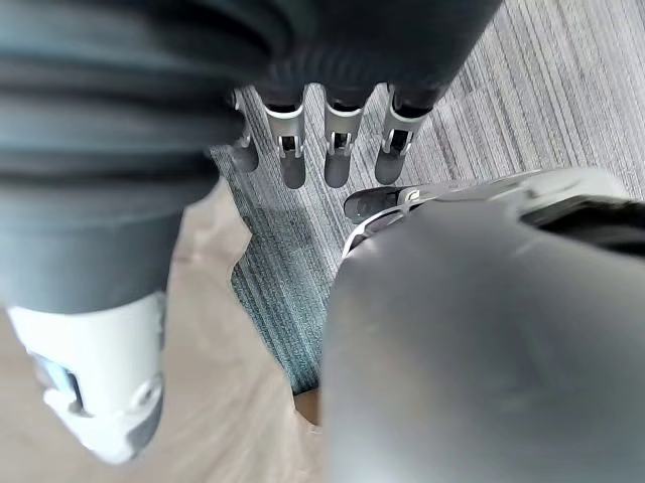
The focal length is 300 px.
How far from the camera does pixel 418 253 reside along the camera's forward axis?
13.9cm

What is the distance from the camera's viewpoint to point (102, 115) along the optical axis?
0.04 m

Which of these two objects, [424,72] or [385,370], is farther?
[385,370]

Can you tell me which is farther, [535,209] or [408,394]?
[535,209]

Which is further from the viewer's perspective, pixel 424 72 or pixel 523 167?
pixel 523 167

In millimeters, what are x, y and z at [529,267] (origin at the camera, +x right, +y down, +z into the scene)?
(72, 5, 102)

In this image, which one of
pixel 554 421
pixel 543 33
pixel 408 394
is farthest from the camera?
pixel 543 33

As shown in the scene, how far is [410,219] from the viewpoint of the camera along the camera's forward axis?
0.17 meters

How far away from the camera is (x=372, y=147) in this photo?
0.56m

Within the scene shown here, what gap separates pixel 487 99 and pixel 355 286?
56.7cm

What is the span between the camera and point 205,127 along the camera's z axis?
0.05m

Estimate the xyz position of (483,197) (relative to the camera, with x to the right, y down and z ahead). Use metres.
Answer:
(0.086, -0.028, 0.155)

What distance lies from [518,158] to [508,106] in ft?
0.31

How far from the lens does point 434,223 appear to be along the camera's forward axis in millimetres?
151

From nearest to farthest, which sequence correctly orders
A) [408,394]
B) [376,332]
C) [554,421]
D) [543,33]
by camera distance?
[554,421] → [408,394] → [376,332] → [543,33]

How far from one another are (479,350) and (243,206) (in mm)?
544

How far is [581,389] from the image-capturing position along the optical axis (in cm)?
7.2

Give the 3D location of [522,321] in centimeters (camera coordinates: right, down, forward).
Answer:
(6.2, 2.1, 9.1)

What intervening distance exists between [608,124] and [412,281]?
0.69 m

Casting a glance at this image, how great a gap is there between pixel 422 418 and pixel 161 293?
0.08 metres

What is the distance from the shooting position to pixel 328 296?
0.60 meters

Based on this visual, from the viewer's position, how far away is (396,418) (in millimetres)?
90

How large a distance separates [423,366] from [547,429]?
0.109ft
